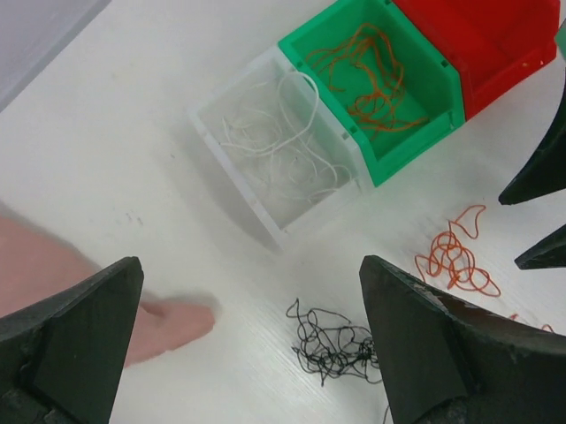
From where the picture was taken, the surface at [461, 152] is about 45.1 centimeters away.
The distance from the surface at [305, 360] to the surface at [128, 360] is 19.1 centimeters.
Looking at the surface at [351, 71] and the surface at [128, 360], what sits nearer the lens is the surface at [128, 360].
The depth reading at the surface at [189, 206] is 45.6 centimeters.
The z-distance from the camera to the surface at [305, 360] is 42.4 centimeters.
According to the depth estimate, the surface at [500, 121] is 45.5 centimeters from the camera.
